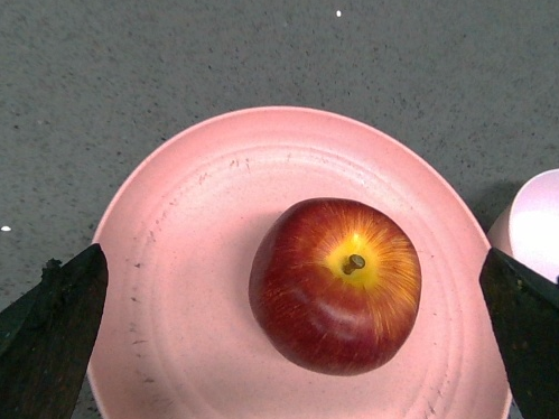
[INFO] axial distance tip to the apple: 0.06m.
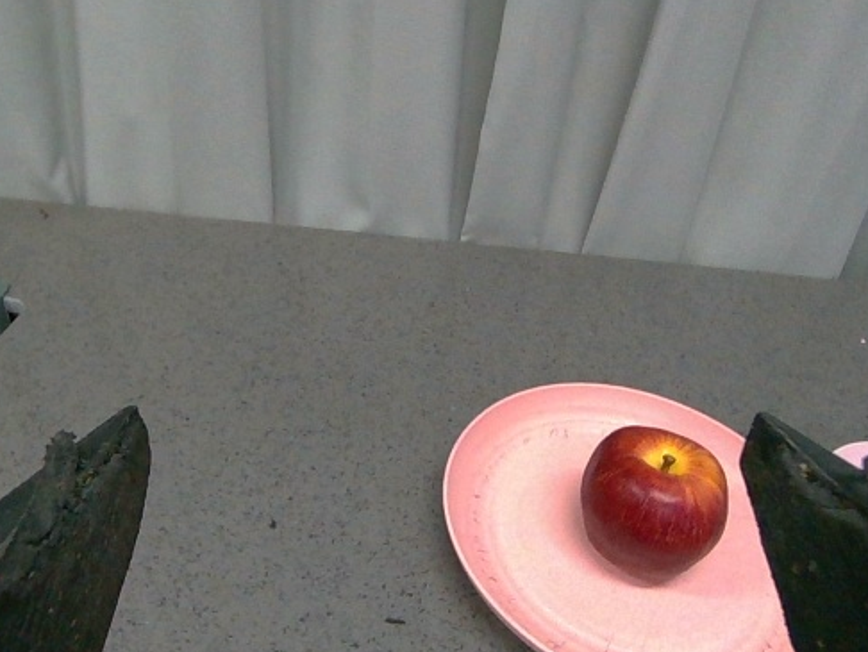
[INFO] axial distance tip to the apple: 0.20m.
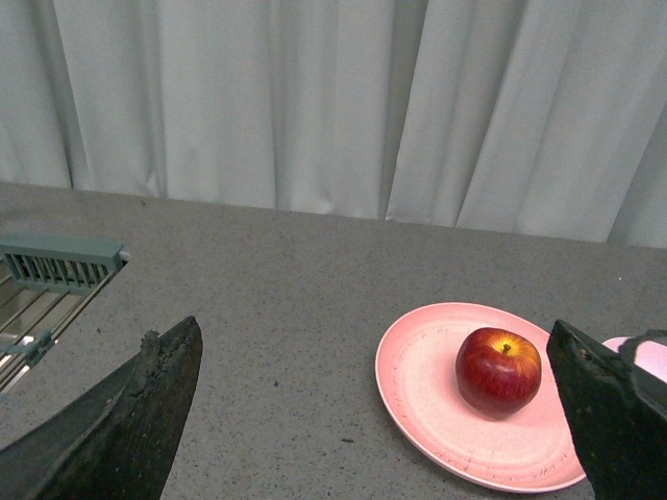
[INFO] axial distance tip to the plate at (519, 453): 0.16m.
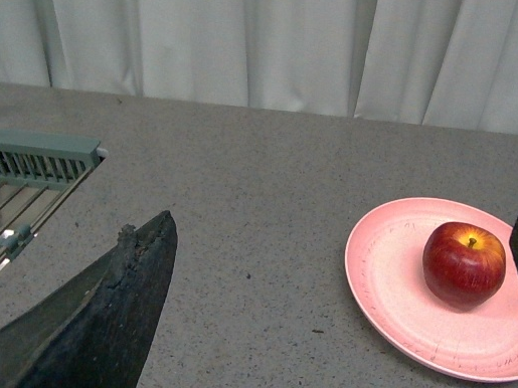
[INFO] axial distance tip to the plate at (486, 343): 0.16m.
